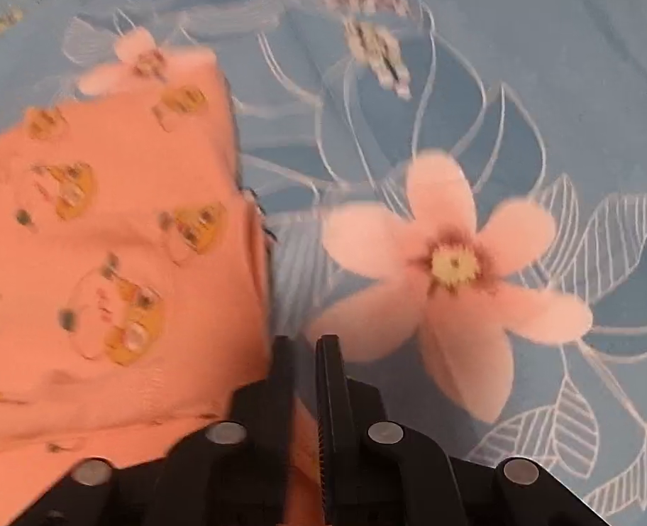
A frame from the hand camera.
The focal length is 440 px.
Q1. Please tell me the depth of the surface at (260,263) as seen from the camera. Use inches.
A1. About 6.5 inches.

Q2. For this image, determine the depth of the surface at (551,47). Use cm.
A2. About 21.8 centimeters.

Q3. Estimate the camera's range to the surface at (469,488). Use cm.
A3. About 7.2 centimeters.

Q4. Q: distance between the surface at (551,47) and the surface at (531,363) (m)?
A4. About 0.191 meters.

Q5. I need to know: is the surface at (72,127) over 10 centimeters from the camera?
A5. Yep.

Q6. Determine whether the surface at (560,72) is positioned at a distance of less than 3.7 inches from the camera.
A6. Nope.

